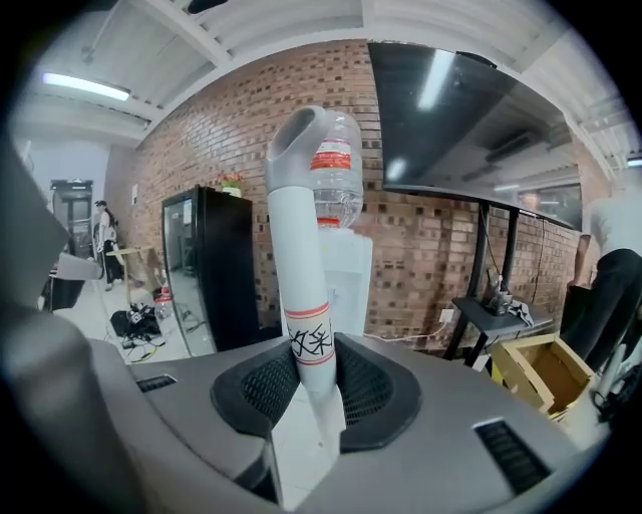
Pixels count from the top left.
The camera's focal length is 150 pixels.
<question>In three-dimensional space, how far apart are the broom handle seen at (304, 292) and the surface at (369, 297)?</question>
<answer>89.3 cm.</answer>
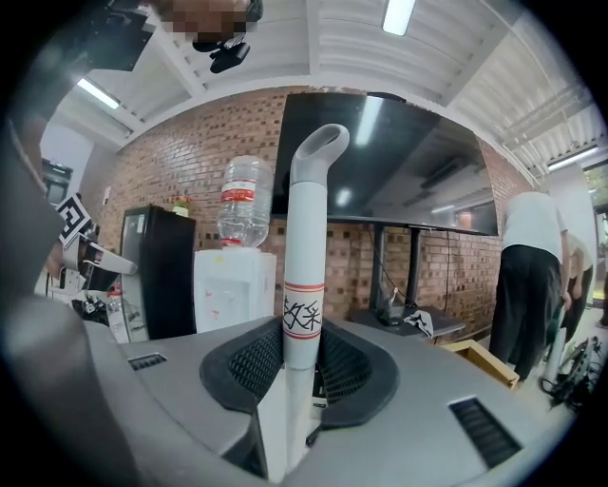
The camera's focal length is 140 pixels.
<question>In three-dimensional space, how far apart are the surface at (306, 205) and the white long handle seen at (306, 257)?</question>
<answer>2.9 cm.</answer>
